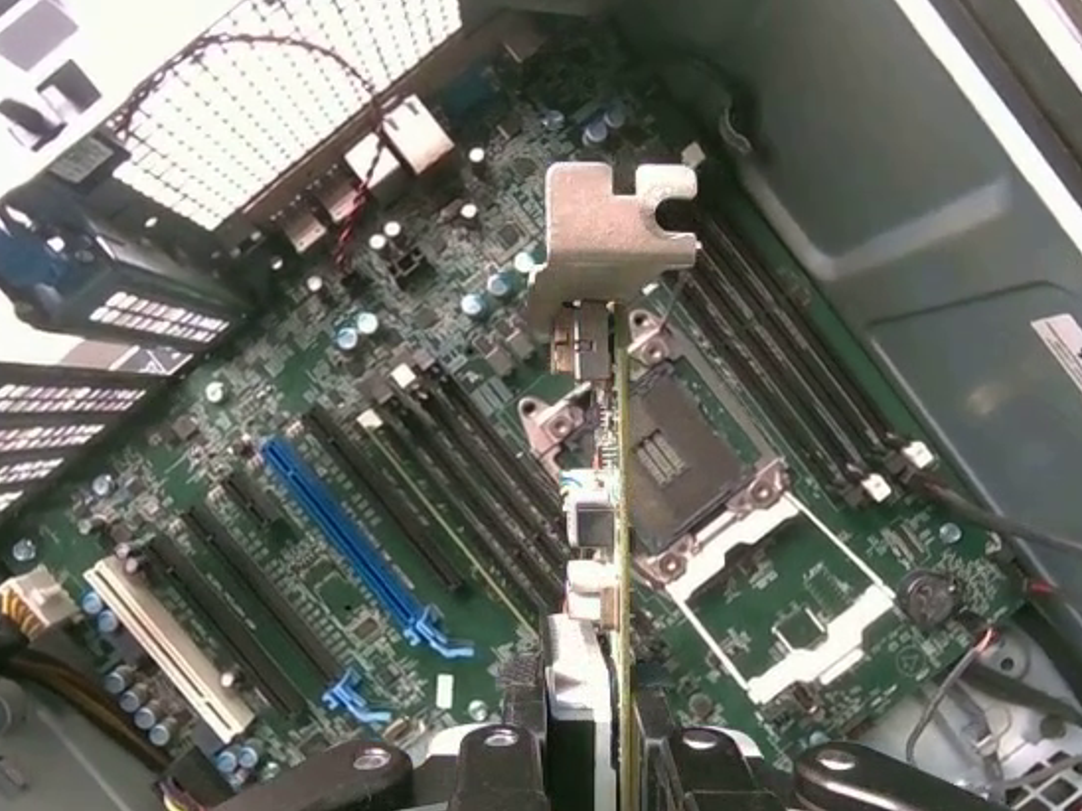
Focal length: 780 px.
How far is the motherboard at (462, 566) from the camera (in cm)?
31.1
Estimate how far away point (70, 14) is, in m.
0.285
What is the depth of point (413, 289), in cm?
30.5
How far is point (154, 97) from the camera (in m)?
0.187
